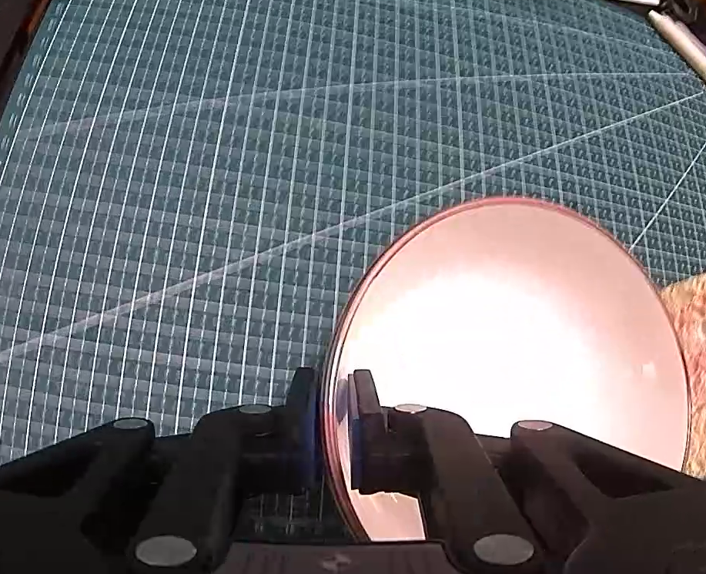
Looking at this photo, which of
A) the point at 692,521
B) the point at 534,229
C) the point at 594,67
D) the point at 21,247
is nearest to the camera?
the point at 692,521

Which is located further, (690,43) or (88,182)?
(690,43)

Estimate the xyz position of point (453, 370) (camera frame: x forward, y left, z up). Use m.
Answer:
(0.150, -0.027, -0.022)

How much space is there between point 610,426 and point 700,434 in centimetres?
3.3

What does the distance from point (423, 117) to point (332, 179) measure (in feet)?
0.176

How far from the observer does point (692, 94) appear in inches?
11.97

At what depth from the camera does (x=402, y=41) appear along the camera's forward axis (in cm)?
25.1

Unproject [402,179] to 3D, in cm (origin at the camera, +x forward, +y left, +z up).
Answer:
(22.9, -2.0, 4.4)

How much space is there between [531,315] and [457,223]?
0.036 m

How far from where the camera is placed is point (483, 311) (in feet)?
0.502

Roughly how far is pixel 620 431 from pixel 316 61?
188 millimetres

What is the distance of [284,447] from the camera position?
0.329 ft

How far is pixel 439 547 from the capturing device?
0.214 ft

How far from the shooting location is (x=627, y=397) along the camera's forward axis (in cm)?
15.3

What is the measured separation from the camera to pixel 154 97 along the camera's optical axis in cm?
21.0

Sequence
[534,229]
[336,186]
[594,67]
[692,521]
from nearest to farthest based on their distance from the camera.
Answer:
1. [692,521]
2. [534,229]
3. [336,186]
4. [594,67]

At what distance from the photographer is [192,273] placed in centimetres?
19.6

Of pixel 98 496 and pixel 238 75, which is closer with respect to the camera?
pixel 98 496

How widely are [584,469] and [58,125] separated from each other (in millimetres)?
210

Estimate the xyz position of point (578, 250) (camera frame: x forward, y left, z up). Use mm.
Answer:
(156, -65, 10)

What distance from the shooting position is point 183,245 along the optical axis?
198 mm

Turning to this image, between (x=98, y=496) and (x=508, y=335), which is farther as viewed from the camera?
(x=508, y=335)

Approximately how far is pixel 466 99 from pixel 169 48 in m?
0.135
